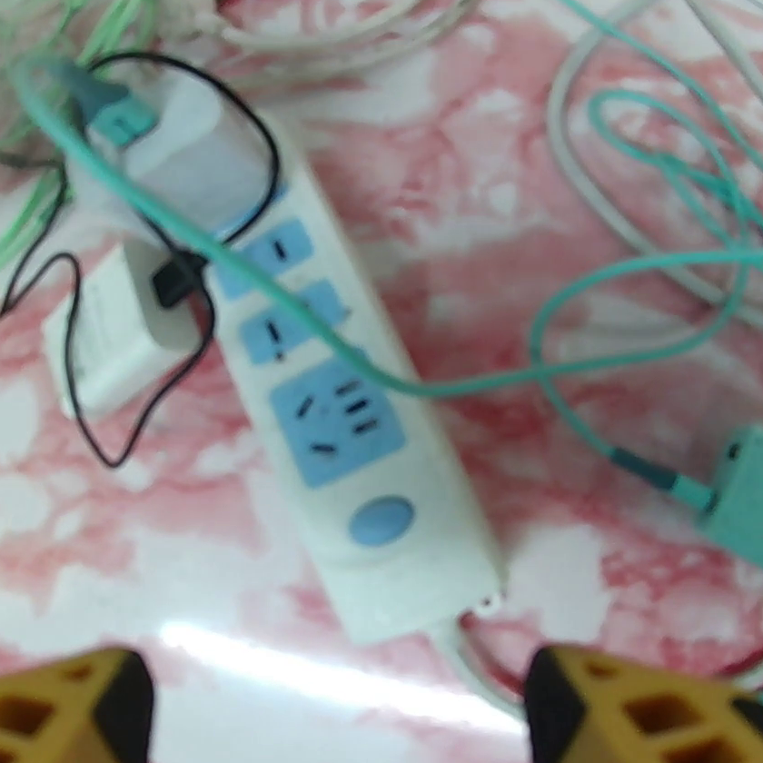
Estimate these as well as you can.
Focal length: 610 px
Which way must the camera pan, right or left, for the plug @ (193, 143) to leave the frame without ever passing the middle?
Right
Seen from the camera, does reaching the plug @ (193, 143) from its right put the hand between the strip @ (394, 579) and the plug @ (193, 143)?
Yes
